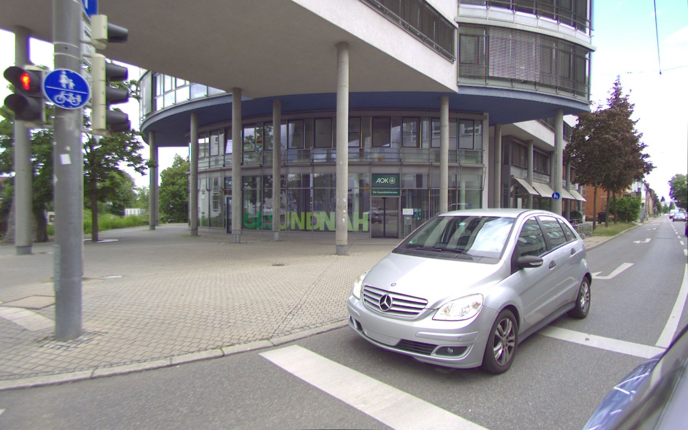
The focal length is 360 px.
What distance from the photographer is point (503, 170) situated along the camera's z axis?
88.4 ft

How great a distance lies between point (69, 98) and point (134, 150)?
17.3 metres

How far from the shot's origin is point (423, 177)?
2022cm

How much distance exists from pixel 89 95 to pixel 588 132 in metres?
30.2

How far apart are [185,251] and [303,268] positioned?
5723 mm

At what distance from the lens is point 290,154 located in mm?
20630

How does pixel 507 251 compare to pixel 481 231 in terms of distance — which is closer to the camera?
pixel 507 251

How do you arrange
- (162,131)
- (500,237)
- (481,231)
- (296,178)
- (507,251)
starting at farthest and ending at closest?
(162,131) → (296,178) → (481,231) → (500,237) → (507,251)

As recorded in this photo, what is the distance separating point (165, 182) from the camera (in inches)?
1563

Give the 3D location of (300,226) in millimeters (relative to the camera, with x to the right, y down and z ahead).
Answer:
(-2208, 856, 20378)

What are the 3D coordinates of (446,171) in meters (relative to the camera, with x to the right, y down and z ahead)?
(5.22, -1.86, 17.37)

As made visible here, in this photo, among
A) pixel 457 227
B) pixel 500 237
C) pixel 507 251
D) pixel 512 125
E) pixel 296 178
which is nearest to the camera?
pixel 507 251

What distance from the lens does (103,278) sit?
6.77 metres

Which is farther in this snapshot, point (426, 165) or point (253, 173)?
point (253, 173)

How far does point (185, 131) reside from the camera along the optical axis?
1038 inches

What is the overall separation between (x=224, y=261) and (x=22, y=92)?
666 cm

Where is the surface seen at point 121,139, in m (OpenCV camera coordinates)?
(-9.70, -3.07, 15.85)

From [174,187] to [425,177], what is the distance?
96.7 ft

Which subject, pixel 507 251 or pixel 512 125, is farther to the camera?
pixel 512 125

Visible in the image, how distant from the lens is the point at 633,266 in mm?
9781

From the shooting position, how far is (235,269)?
8340 mm

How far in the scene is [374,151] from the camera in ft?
64.3

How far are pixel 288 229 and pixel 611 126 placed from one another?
943 inches
